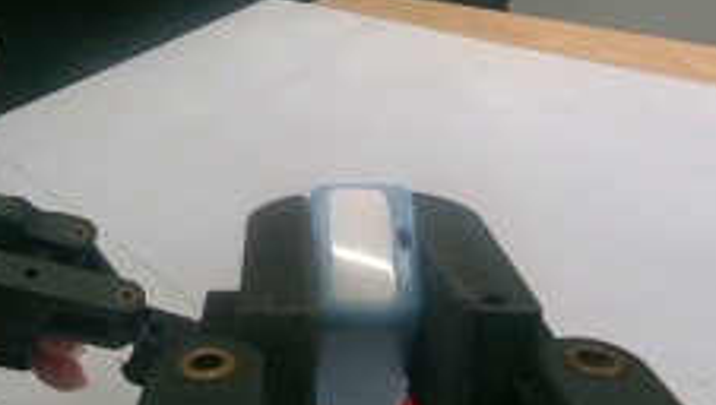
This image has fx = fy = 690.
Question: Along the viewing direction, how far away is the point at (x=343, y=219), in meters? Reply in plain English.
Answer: The point at (x=343, y=219) lies at roughly 0.093 m from the camera.

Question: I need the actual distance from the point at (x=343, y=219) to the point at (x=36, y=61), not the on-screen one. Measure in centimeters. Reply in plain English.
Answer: A straight line from the point at (x=343, y=219) to the point at (x=36, y=61) would be 68.5 cm long.

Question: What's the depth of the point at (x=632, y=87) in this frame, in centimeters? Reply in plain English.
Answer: From the lens, the point at (x=632, y=87) is about 41.7 cm away.

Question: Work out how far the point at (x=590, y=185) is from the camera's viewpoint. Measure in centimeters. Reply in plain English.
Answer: The point at (x=590, y=185) is at a depth of 34.2 cm.

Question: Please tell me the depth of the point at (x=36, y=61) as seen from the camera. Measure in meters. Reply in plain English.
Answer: In this image, the depth of the point at (x=36, y=61) is roughly 0.677 m.

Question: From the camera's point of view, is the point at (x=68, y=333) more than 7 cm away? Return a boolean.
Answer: true

